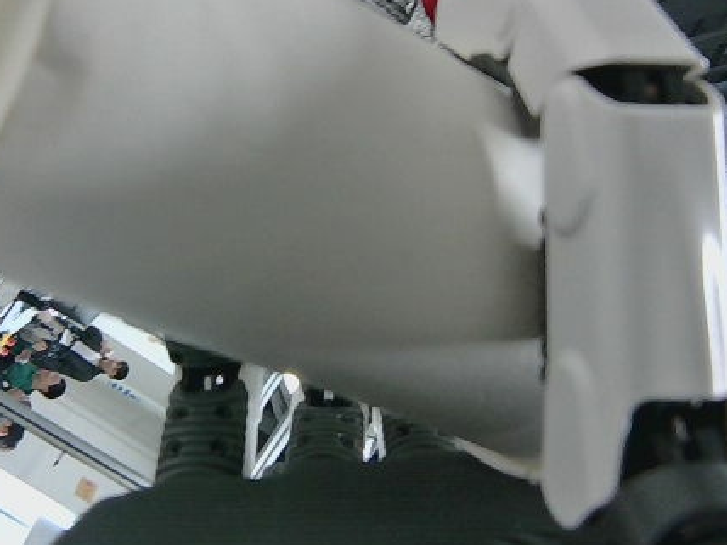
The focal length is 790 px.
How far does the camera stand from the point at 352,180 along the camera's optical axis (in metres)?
0.10

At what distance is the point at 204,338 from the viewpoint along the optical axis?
0.358ft

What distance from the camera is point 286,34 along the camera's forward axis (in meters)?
0.10

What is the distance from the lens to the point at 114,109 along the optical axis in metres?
0.09

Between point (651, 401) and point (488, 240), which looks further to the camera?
point (488, 240)

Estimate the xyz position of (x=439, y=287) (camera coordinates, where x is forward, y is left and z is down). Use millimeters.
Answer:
(104, -10, 2)

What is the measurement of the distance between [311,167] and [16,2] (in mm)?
42

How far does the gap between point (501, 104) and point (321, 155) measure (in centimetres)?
2.9

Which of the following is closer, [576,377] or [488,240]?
[576,377]

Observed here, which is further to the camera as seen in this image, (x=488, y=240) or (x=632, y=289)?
(x=488, y=240)

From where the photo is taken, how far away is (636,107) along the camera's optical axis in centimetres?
8.1

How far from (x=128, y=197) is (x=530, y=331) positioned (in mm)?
56

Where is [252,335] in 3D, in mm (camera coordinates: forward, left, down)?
(107, 15, 8)

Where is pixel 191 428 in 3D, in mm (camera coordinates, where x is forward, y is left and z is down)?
(151, 33, 30)

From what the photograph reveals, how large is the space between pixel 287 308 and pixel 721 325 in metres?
0.05

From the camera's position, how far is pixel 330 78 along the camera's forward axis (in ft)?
0.32

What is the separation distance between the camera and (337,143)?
0.10m

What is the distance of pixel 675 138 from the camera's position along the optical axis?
8.0cm

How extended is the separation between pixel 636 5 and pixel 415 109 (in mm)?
29

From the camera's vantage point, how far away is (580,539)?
7.5 centimetres
